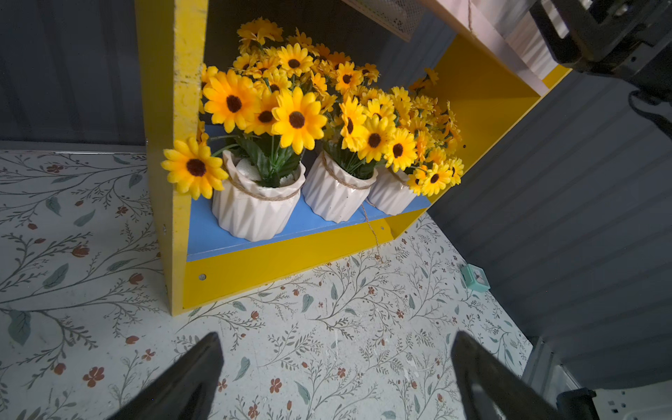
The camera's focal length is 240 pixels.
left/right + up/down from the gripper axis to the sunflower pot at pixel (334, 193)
Left: 0.2cm / down: 3.6cm
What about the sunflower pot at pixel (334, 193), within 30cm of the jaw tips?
Yes
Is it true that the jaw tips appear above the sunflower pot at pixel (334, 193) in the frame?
No
